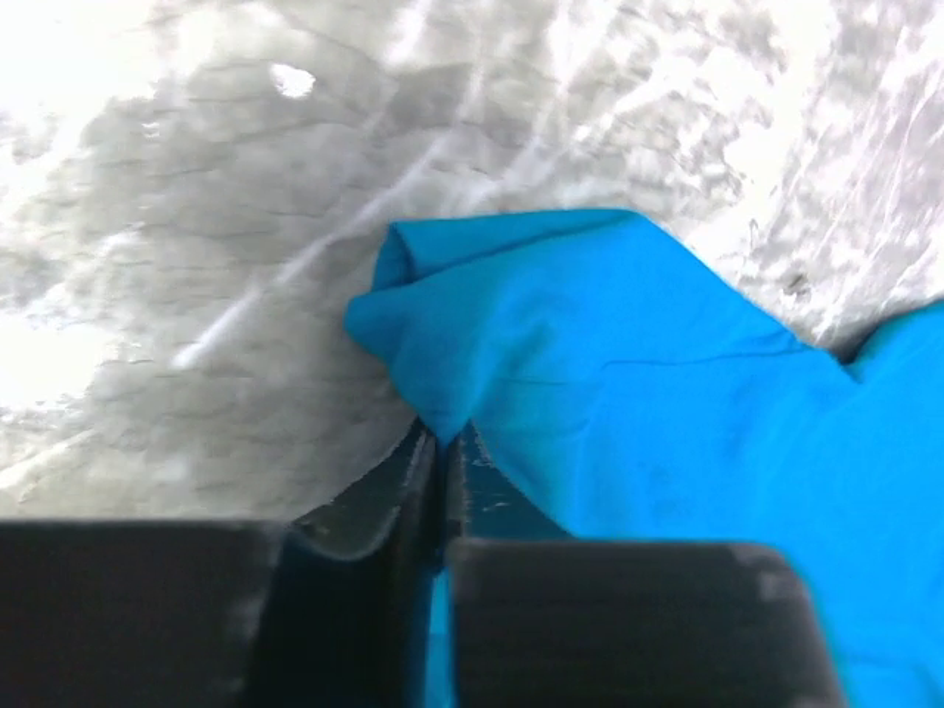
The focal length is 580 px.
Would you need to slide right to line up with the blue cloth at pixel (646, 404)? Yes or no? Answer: yes
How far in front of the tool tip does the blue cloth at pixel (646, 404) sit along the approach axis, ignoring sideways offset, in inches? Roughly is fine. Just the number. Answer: 1
